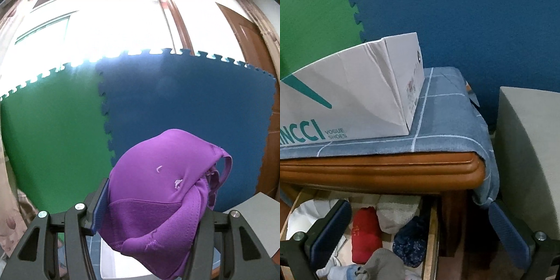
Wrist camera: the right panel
From where the picture was taken, the white shoebox at (341, 99) is about 17 cm away.
The camera is separated from the blue checked cloth at (444, 115) by 22 cm.
The distance from the drawer at (430, 248) to the wooden nightstand at (368, 169) is 16 cm.
The Euclidean distance from the spot at (310, 192) to the white shoebox at (341, 99) measures 35 cm.
The Euclidean distance from the spot at (461, 199) to the blue checked cloth at (444, 115) measures 13 cm.
The scene depth at the wooden nightstand at (368, 169) is 17 cm.
Going straight from the spot at (316, 80) to the spot at (412, 92) covers 13 cm.
